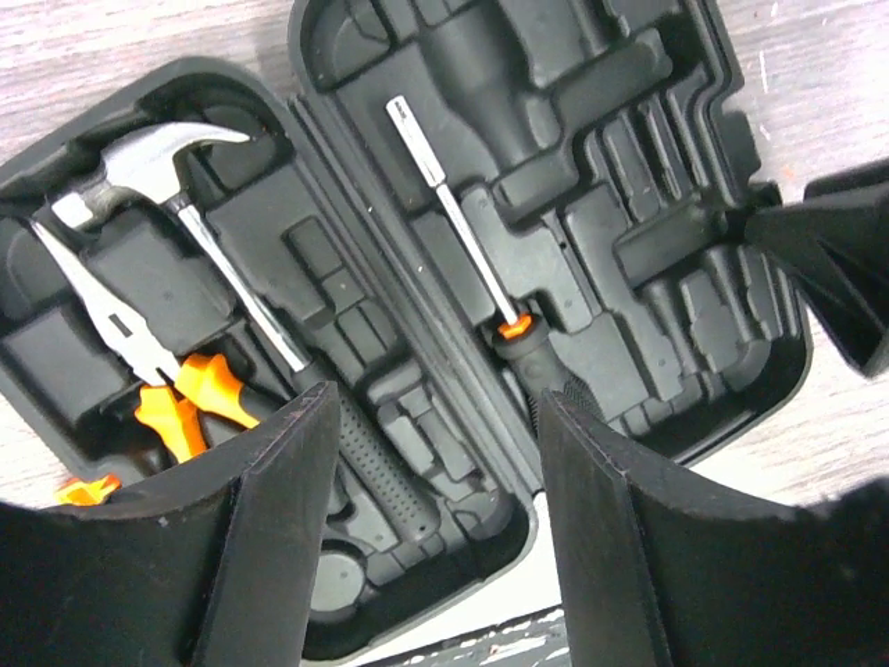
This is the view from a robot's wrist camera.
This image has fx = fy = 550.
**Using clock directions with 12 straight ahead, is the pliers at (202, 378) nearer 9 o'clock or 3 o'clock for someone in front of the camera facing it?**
3 o'clock

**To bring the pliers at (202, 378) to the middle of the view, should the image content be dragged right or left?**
right

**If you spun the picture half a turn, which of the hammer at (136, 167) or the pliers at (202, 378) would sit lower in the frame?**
the hammer

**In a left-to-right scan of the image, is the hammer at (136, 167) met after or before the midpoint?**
before

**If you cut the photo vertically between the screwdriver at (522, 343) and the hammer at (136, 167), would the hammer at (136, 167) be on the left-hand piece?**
yes

